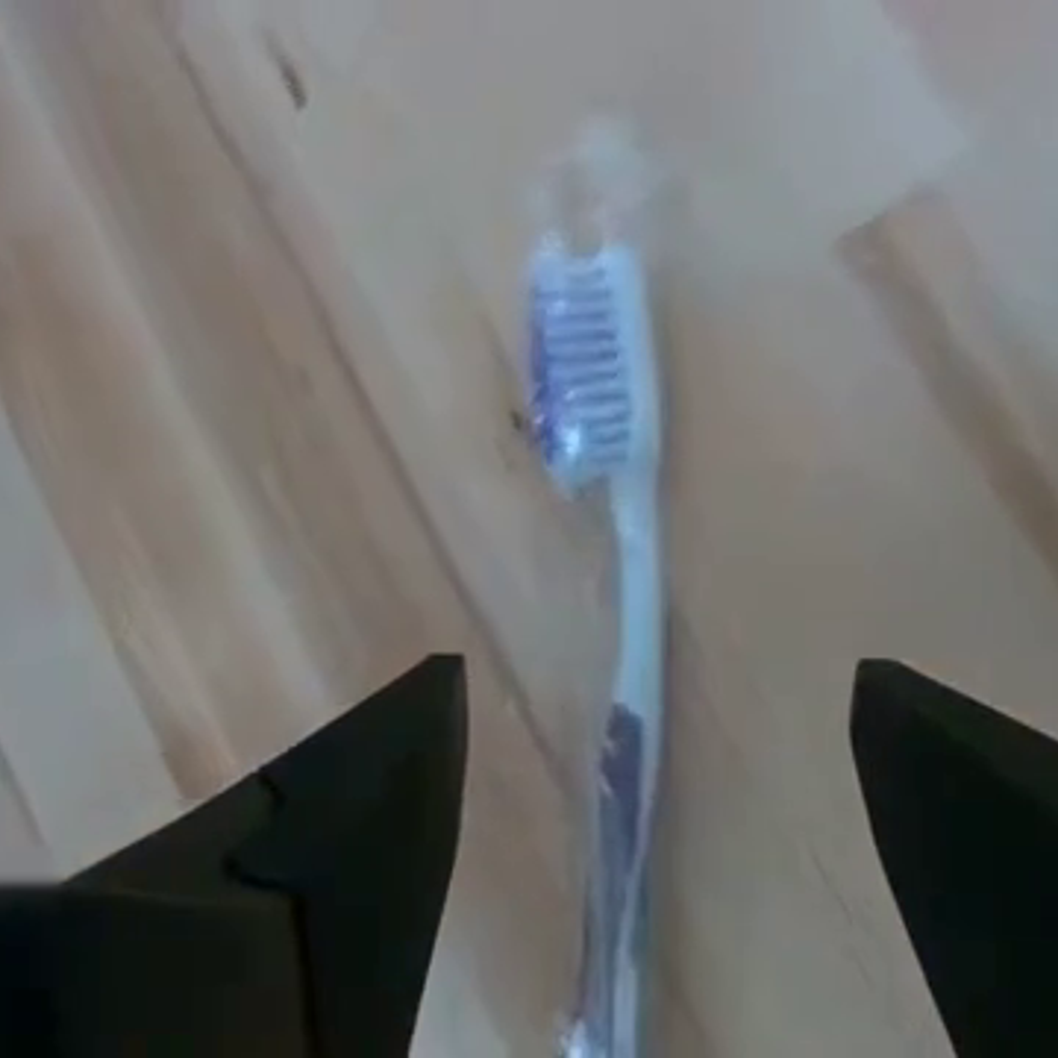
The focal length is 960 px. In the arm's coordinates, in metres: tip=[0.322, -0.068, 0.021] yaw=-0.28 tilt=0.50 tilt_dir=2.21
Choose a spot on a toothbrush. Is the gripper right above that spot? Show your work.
Toothbrush: at (592, 333)
Going straight down, the gripper lands at: (735, 644)
Error right in the picture ≈ -0.020 m
Error up in the picture ≈ 0.045 m
Picture right, in the arm's axes = (cos(yaw), sin(yaw)) = (cos(-0.28), sin(-0.28)) = (0.961, -0.276)
Picture up, in the arm's axes = (-sin(yaw), cos(yaw)) = (0.276, 0.961)
Move = error right × picture right + error up × picture up = -0.020 × (0.961, -0.276) + 0.045 × (0.276, 0.961) = (-0.007, 0.049) m
Goal = tip + move = (0.322, -0.068) + (-0.007, 0.049) = (0.315, -0.019) m
Distance to move = √((-0.007)² + 0.049²) = 0.049 m
Lined up (within 0.02 m)? 0.049 ≥ 0.02, so no
